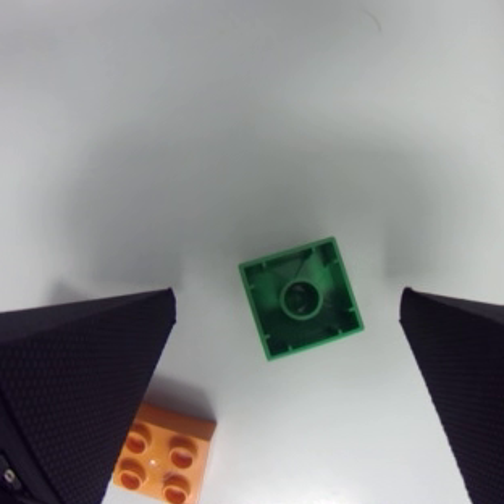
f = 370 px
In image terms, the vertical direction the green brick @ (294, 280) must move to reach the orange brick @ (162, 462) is down.
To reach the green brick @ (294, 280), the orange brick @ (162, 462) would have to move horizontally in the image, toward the right.
